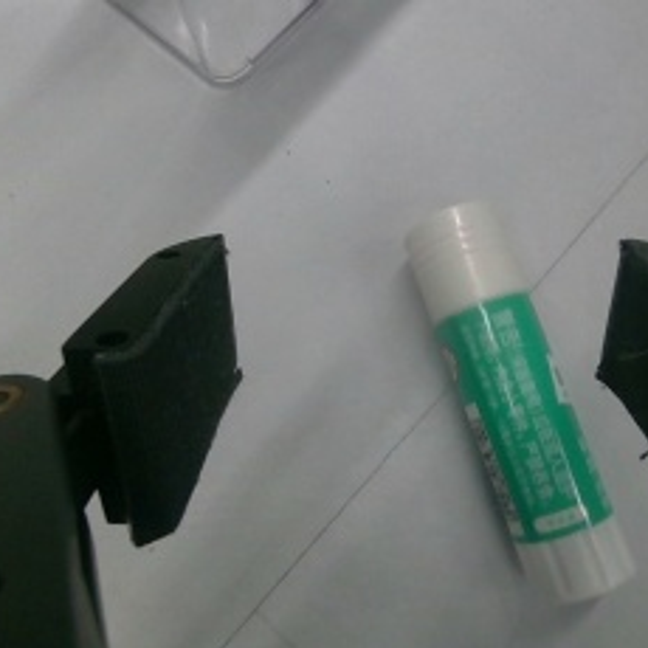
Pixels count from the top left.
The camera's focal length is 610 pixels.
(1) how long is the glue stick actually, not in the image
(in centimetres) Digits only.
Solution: 9.5
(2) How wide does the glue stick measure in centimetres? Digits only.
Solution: 2.3
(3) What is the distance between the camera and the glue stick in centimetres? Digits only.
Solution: 13.7
